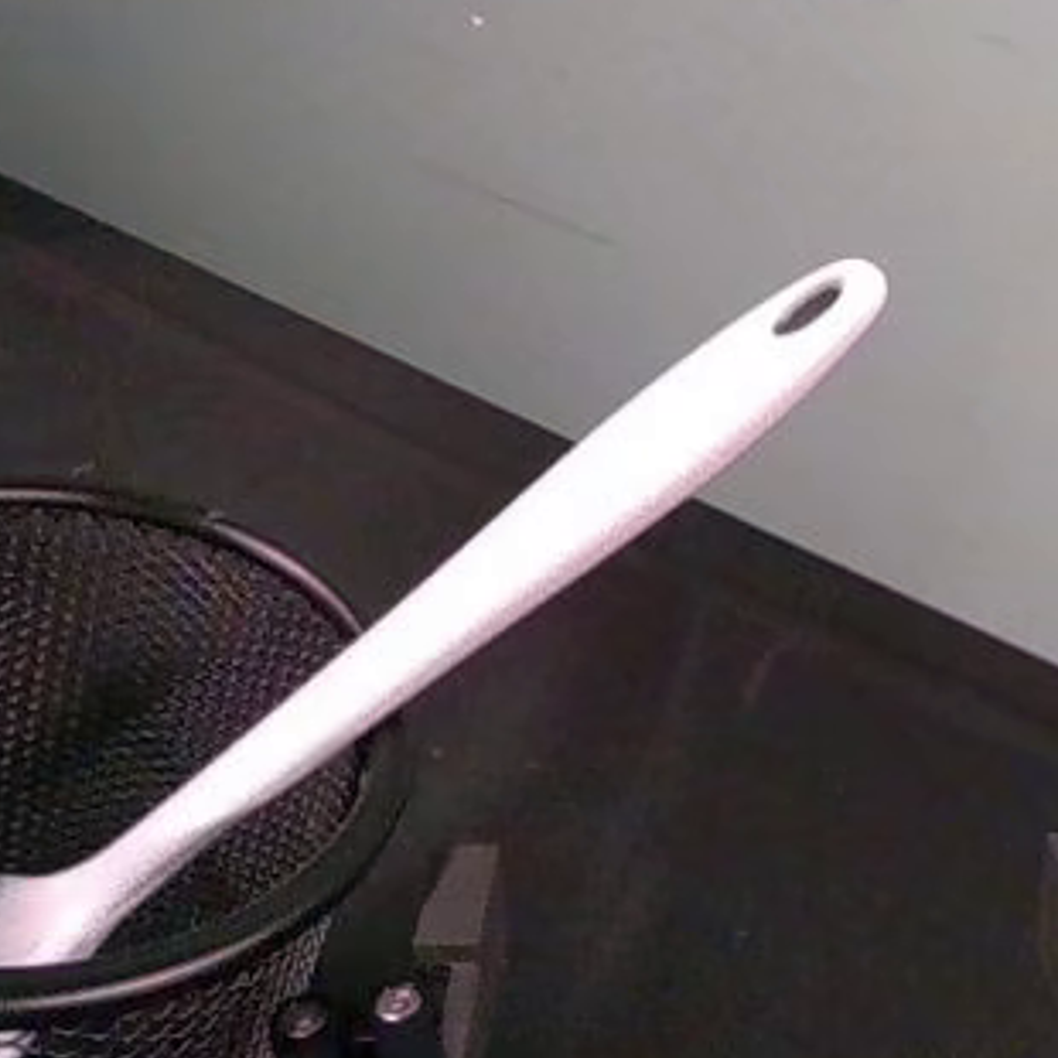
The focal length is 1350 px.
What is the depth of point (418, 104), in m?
0.768
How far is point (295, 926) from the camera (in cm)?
14.7
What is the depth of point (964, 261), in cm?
70.6
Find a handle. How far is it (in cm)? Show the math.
Position in the image: (670, 438)
Endpoints: (93, 888), (882, 274)
Size in pixels = √((882 − 93)² + (888 − 274)²) = 1000 px
Physical size ≈ 13.2 cm
Depth = focal length × physical size / size in pixels = 1350 × 13.2 / 1000 = 17.8 cm
